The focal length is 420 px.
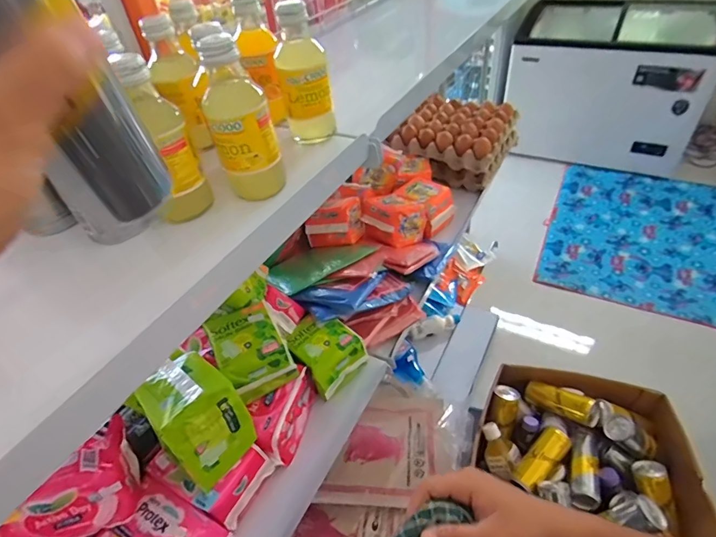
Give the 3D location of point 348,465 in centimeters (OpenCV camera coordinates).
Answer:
(-2.0, 39.3, 82.9)

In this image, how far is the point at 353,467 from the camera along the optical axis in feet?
2.72

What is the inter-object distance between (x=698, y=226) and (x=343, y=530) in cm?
237.6

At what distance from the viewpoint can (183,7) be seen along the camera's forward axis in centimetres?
43.4

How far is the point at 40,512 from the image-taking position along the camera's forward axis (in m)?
0.43

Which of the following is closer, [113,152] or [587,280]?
[113,152]

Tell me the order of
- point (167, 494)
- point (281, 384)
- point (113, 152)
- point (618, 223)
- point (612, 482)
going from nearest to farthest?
point (113, 152) → point (167, 494) → point (281, 384) → point (612, 482) → point (618, 223)

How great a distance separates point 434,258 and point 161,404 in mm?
538

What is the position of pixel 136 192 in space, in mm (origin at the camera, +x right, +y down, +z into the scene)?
(-122, -42, 228)

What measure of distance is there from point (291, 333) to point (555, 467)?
565 millimetres

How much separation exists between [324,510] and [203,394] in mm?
478

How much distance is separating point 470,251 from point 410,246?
0.60m

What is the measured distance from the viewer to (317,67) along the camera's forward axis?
0.39m

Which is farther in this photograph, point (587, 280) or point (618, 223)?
point (618, 223)

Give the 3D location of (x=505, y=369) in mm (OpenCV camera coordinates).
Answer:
(320, 219, 906)

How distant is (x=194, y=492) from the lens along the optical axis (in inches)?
19.29

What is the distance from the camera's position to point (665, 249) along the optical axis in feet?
6.75

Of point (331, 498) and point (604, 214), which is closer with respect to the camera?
point (331, 498)

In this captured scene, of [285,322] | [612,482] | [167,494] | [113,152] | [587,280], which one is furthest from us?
[587,280]

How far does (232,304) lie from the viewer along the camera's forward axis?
60.0 centimetres

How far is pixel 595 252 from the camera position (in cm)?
204.3

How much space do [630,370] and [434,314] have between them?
132.8 cm

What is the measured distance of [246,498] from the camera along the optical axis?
1.681 feet
